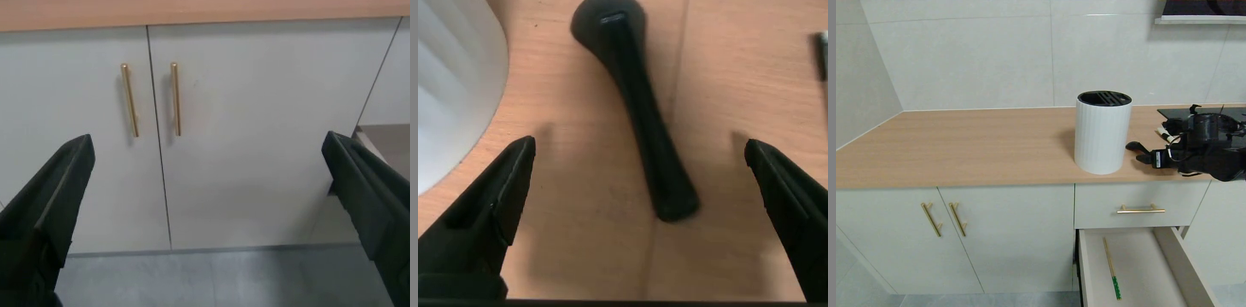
Check: the pale cupboard doors at (x=150, y=173) nearer than 100 cm to camera?
=> yes
How much distance separates the camera from the spot at pixel (x=405, y=39)?
=> 54.5 cm
I want to know how far the spot at pixel (x=94, y=189) is from the camera.
=> 71.3 cm
Say how far the pale cupboard doors at (x=150, y=173) is from the spot at pixel (x=183, y=110).
=> 19.0 cm
Find the depth of the spot at pixel (x=348, y=23).
=> 51.0 cm
Who is nearer to the camera, the spot at pixel (x=36, y=138) or the spot at pixel (x=334, y=255)?
=> the spot at pixel (x=36, y=138)
Report the depth value at the spot at pixel (x=183, y=110).
=> 59.5 cm
